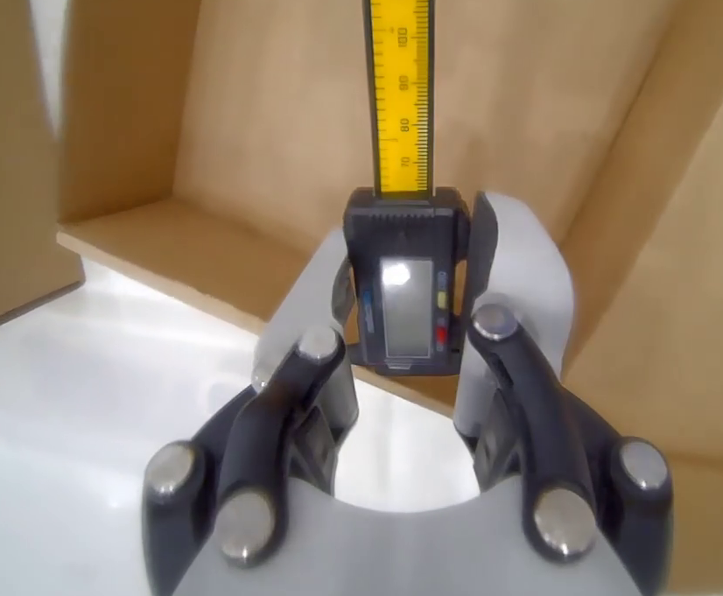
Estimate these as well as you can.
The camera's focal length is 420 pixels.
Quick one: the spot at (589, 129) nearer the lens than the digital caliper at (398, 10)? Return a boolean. False
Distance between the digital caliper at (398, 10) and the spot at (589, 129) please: It's about 12.1 cm.
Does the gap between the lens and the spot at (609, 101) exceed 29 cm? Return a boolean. False
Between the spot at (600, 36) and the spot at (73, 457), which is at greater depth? The spot at (73, 457) is deeper.
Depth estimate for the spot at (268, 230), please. The spot at (268, 230) sits about 23.1 cm away.
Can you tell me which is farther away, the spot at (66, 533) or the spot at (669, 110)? I'd go with the spot at (66, 533).
